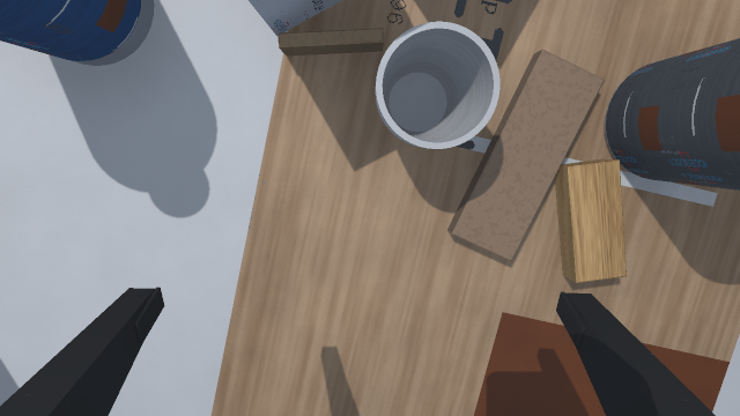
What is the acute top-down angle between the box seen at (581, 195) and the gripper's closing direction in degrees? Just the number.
82
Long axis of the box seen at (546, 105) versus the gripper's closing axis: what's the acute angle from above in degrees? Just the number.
66
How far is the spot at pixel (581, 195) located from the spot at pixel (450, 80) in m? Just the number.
0.094
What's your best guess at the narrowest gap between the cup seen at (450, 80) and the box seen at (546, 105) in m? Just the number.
0.026
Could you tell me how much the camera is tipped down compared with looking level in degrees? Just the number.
82
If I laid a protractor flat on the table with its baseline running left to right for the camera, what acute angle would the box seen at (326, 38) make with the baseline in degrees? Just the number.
3
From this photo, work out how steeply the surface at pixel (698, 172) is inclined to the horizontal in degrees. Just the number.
90
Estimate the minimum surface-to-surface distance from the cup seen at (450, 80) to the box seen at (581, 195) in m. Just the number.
0.064
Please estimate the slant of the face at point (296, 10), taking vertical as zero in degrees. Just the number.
0
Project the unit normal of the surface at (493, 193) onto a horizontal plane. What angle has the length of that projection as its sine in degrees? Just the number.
0
